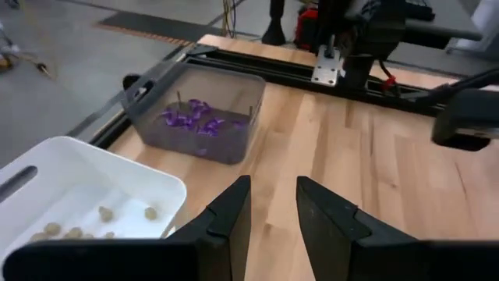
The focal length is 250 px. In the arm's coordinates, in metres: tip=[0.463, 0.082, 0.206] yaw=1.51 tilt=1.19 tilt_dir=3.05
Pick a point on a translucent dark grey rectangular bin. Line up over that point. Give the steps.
Translucent dark grey rectangular bin: pixel (191, 104)
Going straight down, the gripper lands: below the image
Error right in the image ≈ -0.111 m
Error up in the image ≈ 0.333 m
Image right, in the arm's axes = (cos(yaw), sin(yaw)) = (cos(1.51), sin(1.51)) = (0.061, 0.998)
Image up, in the arm's axes = (-sin(yaw), cos(yaw)) = (-0.998, 0.061)
Move = error right · image right + error up · image up = -0.111 · (0.061, 0.998) + 0.333 · (-0.998, 0.061) = (-0.339, -0.090) m
Goal = tip + move = (0.463, 0.082) + (-0.339, -0.090) = (0.124, -0.008) m
Length of the move = √((-0.339)² + (-0.090)²) = 0.351 m
Lined up before moving (within 0.02 m)? 0.351 ≥ 0.02, so no
